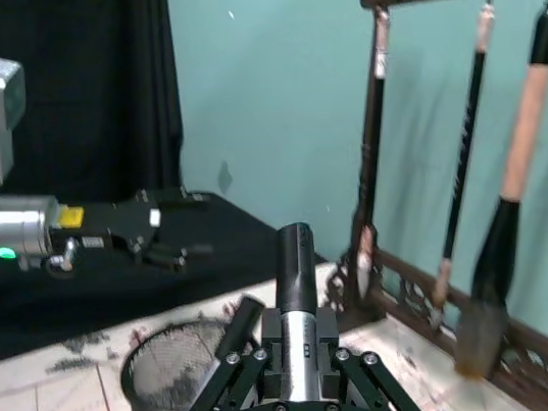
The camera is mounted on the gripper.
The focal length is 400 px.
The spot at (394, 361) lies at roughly 0.39 m from the camera.
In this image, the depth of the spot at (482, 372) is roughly 0.29 m.
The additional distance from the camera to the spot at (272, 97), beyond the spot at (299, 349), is 0.51 m.
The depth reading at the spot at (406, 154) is 0.46 m.
